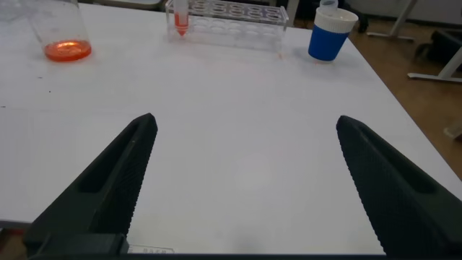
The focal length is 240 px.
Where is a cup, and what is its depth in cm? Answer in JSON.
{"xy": [334, 25], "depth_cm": 43.3}
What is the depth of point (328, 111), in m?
0.379
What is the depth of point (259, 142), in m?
0.313
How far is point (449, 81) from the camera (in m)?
2.060
